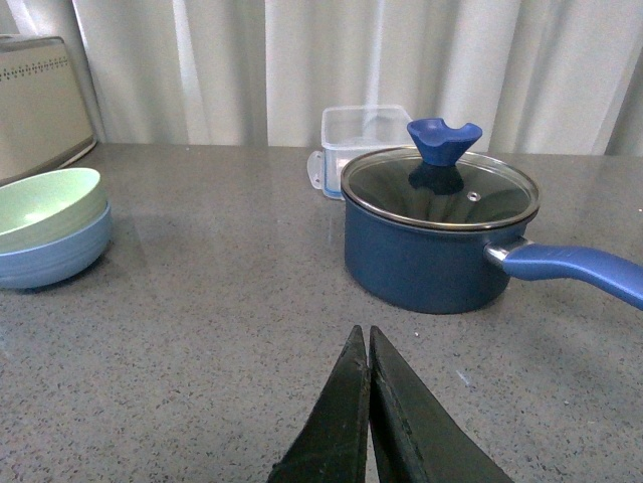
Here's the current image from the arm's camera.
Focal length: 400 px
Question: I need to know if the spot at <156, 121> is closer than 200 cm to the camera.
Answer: yep

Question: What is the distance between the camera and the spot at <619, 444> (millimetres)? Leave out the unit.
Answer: 232

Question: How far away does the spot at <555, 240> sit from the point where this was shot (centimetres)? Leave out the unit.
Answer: 43.8

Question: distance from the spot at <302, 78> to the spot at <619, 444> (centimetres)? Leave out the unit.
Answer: 60.8

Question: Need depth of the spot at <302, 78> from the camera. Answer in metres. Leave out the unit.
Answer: 0.652

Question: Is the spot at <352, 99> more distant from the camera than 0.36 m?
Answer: yep

